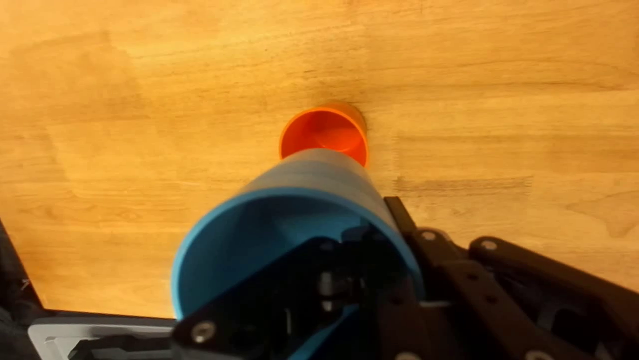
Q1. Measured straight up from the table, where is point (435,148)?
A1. Approximately 0.0 centimetres

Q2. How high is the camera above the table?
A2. Approximately 36.9 centimetres

